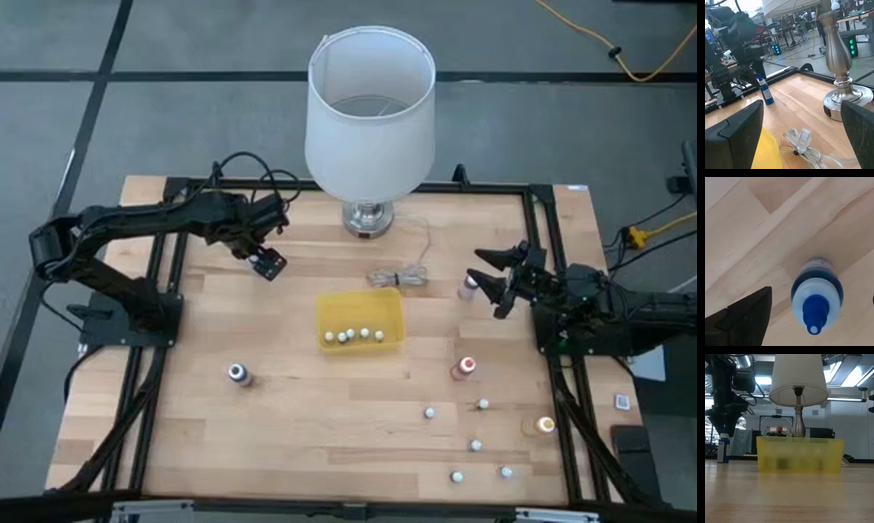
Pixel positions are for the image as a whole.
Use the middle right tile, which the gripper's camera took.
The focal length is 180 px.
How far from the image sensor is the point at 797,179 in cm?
16.9

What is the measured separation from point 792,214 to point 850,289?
0.308 feet

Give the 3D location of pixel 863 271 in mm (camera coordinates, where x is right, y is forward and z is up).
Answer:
(73, 174, -10)

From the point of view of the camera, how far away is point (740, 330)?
0.069 meters

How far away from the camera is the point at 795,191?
17.1 centimetres

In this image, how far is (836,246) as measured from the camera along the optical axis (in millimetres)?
173

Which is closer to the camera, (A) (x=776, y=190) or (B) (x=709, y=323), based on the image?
(B) (x=709, y=323)

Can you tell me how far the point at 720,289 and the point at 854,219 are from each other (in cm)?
15.1

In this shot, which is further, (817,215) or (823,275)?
(817,215)

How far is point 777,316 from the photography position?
0.188 meters

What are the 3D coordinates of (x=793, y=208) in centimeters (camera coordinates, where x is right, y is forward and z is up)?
(0.4, 17.3, 5.1)

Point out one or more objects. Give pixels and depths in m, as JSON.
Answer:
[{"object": "blue-capped bottle", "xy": [816, 294], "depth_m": 0.095}]

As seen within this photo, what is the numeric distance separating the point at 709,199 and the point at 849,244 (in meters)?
0.142

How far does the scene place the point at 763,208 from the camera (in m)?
0.176

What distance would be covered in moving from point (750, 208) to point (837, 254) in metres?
0.095

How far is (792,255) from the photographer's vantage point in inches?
7.04

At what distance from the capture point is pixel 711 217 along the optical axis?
18.2cm

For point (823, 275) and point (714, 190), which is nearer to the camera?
point (823, 275)
